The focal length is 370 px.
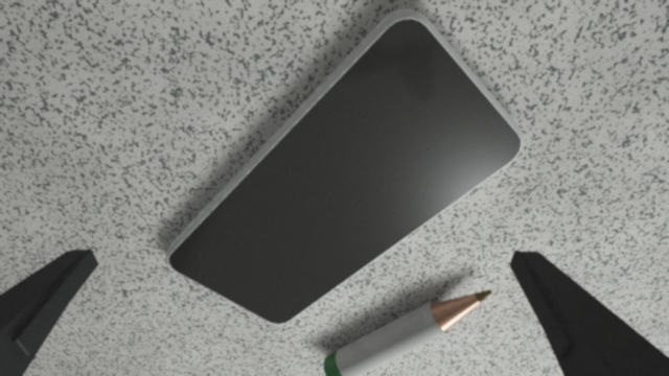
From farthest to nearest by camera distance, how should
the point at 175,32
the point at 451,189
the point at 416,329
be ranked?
1. the point at 416,329
2. the point at 451,189
3. the point at 175,32

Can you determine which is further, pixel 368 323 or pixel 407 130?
pixel 368 323

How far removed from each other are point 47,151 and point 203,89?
7.3cm

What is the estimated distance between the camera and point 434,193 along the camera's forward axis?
0.153 m

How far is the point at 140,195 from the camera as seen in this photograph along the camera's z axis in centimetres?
16.3

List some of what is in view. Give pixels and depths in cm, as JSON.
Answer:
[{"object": "phone", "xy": [350, 173], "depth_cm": 14.8}, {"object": "marker", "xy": [400, 335], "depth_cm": 19.7}]

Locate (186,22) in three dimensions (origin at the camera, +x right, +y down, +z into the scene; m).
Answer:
(-0.050, -0.056, 0.124)

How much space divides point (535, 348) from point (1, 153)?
295 millimetres

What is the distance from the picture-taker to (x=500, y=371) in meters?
0.242

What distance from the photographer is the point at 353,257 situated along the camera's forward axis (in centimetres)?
17.3

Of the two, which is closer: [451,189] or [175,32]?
[175,32]

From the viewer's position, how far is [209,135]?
0.482 feet

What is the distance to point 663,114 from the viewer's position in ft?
0.470

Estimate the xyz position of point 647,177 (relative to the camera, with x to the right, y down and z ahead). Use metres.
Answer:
(0.135, -0.005, 0.159)

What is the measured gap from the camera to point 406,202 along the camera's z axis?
15.6 cm

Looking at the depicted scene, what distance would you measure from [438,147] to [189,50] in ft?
0.318

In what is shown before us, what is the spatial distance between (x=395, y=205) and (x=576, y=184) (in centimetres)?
8.0

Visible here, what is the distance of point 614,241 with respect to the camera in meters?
0.180
